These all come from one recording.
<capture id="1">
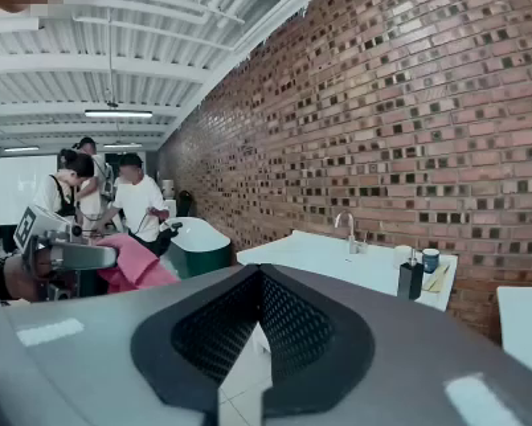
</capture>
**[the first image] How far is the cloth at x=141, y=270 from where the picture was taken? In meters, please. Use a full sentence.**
The range from the camera to the cloth at x=141, y=270 is 0.214 meters.

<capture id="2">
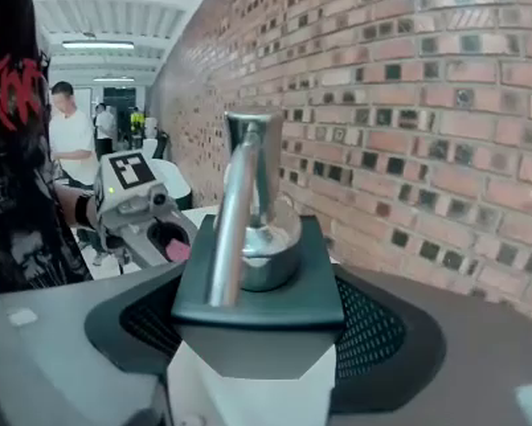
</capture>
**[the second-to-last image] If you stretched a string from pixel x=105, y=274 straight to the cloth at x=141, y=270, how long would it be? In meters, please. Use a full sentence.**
The distance of pixel x=105, y=274 from the cloth at x=141, y=270 is about 0.083 meters.

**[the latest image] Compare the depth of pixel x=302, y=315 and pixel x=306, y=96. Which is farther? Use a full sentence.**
Out of pixel x=302, y=315 and pixel x=306, y=96, the one further from the camera is pixel x=306, y=96.

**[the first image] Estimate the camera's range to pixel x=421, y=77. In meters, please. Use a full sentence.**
In camera coordinates, pixel x=421, y=77 has a depth of 0.641 meters.

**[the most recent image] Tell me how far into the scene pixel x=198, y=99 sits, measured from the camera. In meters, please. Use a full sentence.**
From where the picture was taken, pixel x=198, y=99 is about 1.518 meters away.

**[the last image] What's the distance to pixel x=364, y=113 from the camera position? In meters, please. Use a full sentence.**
The depth of pixel x=364, y=113 is 0.475 meters.

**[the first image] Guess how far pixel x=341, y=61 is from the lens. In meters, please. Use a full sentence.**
Looking through the camera, pixel x=341, y=61 is about 0.922 meters away.

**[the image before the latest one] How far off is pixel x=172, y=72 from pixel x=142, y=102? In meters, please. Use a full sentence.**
The straight-line distance between pixel x=142, y=102 and pixel x=172, y=72 is 1.728 meters.

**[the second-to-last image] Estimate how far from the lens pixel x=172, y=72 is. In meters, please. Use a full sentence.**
Seen from the camera, pixel x=172, y=72 lies at a depth of 2.190 meters.

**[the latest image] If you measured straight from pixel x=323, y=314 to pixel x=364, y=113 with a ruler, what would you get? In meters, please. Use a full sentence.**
A string stretched from pixel x=323, y=314 to pixel x=364, y=113 would measure 0.560 meters.

